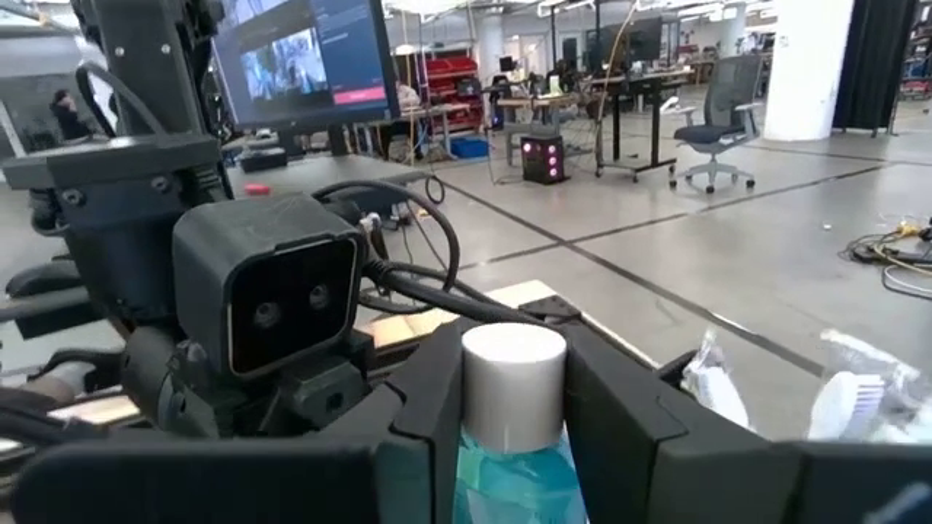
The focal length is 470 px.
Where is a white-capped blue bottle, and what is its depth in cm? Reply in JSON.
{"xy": [516, 472], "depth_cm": 9.1}
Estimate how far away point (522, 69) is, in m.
5.758
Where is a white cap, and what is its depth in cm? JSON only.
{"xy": [513, 351], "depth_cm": 9.2}
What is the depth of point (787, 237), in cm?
299.0
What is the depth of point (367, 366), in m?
0.170
